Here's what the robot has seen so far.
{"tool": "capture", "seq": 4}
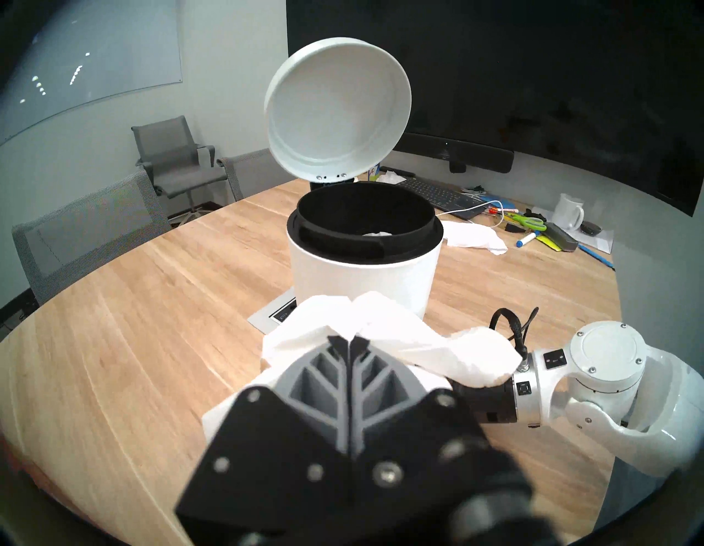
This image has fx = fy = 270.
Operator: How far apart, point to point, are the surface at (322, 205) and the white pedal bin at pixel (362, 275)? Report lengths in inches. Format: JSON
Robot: {"value_in": 5.5}
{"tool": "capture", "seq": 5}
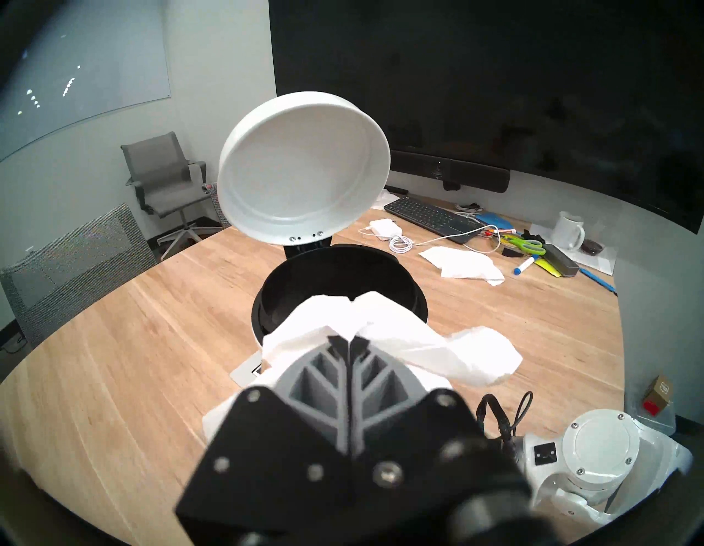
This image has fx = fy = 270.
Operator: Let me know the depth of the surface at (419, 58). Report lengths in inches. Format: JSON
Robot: {"value_in": 29.7}
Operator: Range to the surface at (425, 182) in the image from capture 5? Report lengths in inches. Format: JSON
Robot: {"value_in": 43.8}
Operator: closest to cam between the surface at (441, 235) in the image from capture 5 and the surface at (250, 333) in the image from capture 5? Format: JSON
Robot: {"value": "surface at (250, 333) in the image from capture 5"}
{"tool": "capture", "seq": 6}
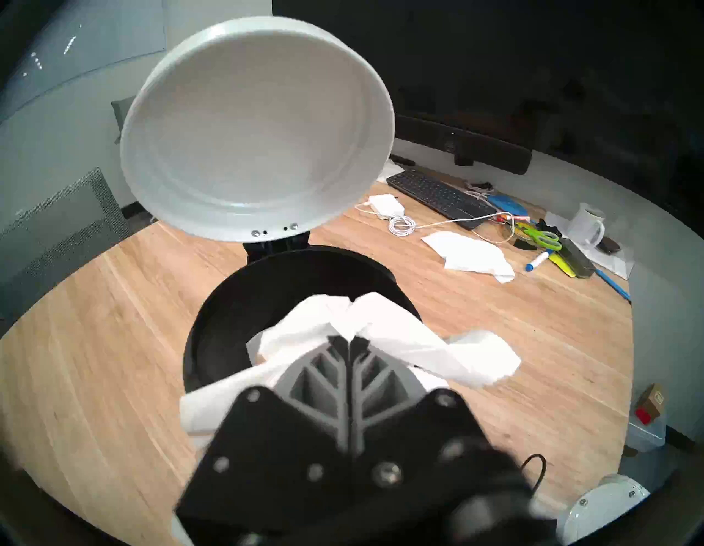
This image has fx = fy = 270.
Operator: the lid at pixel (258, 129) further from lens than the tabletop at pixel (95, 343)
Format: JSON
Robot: {"value": false}
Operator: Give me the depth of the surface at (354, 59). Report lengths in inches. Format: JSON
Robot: {"value_in": 4.8}
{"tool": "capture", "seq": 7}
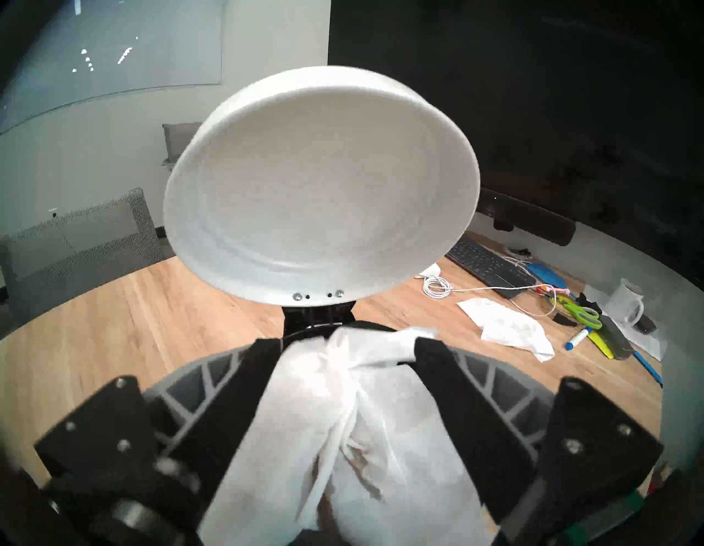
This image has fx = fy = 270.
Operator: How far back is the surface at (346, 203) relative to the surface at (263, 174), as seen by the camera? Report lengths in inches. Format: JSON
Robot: {"value_in": 1.6}
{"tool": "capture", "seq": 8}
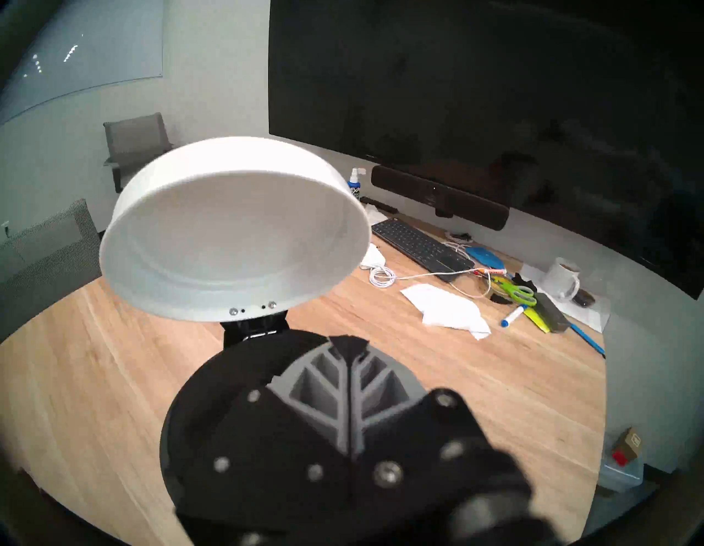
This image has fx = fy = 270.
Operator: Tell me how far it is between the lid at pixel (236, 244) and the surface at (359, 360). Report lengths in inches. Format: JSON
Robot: {"value_in": 6.1}
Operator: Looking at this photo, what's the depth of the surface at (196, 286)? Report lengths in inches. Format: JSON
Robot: {"value_in": 8.7}
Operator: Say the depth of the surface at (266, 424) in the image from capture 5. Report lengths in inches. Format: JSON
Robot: {"value_in": 2.6}
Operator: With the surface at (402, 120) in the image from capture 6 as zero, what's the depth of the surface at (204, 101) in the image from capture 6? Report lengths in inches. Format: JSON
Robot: {"value_in": -27.8}
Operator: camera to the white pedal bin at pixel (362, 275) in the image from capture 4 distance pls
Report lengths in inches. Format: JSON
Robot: {"value_in": 9.1}
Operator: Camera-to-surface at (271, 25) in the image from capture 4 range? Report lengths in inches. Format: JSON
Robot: {"value_in": 46.9}
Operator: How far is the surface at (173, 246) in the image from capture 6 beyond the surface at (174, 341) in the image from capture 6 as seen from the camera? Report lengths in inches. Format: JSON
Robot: {"value_in": 7.3}
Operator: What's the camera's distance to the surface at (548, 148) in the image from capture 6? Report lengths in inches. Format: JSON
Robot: {"value_in": 24.5}
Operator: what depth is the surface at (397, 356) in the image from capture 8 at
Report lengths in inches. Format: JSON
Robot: {"value_in": 20.6}
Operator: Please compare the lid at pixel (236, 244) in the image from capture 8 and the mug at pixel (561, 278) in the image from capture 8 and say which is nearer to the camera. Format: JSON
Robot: {"value": "lid"}
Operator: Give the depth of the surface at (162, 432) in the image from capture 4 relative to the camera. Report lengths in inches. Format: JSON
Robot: {"value_in": 12.2}
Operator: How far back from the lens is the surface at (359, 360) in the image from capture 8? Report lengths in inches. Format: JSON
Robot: {"value_in": 4.1}
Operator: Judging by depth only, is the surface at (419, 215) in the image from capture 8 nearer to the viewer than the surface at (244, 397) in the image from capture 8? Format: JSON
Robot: {"value": false}
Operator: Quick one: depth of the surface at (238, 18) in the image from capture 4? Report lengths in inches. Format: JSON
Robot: {"value_in": 50.4}
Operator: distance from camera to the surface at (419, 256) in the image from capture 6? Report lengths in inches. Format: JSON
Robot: {"value_in": 24.5}
